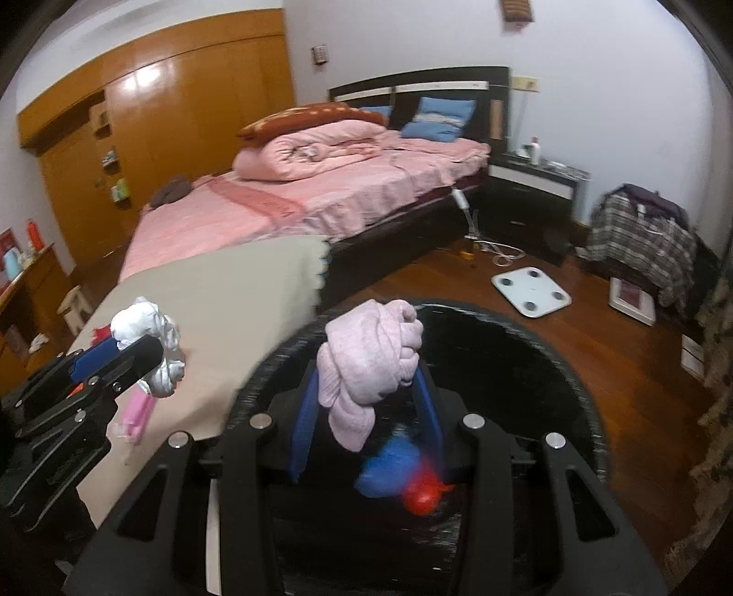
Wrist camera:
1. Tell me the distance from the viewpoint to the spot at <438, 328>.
31 centimeters
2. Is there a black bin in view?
yep
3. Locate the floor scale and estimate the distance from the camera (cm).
<531, 291>, 105 centimeters
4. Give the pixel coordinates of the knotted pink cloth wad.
<371, 362>
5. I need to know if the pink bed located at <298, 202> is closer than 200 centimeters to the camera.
yep
